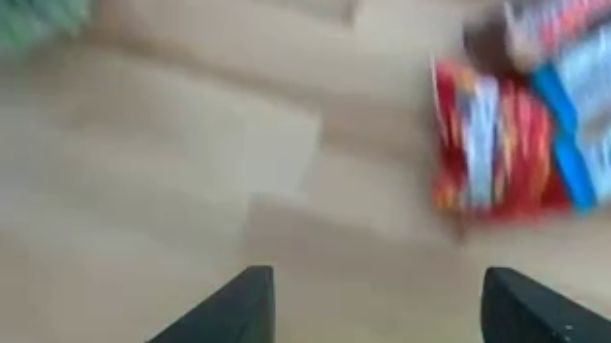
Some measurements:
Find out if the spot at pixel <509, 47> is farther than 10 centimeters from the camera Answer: Yep.
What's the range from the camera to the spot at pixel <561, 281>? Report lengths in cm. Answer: 27.8 centimeters.
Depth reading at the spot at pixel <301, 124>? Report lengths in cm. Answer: 28.8 centimeters.
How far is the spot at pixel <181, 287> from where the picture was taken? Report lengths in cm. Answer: 28.3 centimeters.
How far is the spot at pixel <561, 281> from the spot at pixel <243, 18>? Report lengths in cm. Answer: 18.8 centimeters.
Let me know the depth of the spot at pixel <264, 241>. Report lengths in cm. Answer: 28.4 centimeters.
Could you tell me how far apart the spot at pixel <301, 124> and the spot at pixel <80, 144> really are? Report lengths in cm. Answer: 10.0 centimeters.
